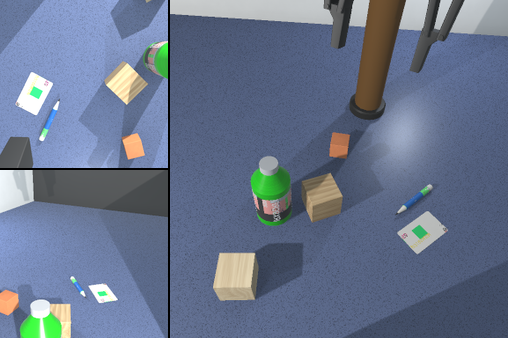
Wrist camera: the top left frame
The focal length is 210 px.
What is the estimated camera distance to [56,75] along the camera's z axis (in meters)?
0.465

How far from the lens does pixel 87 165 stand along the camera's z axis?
501 mm

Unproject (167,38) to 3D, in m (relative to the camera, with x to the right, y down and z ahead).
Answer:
(0.176, -0.095, 0.443)

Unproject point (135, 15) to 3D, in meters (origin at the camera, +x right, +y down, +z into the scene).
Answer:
(0.107, -0.140, 0.437)

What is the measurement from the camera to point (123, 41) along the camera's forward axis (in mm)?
447

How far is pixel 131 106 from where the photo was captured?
472 mm

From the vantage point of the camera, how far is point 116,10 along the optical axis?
43.7 cm

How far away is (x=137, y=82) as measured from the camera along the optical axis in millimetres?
403

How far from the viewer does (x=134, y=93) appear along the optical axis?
407mm

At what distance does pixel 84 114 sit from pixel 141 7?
0.256 m

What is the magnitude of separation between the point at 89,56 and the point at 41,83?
0.398 ft

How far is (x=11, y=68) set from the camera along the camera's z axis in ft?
1.529

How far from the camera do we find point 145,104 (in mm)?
470

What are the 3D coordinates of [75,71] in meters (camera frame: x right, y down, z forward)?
(-0.018, -0.028, 0.462)

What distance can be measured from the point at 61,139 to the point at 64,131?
0.074ft
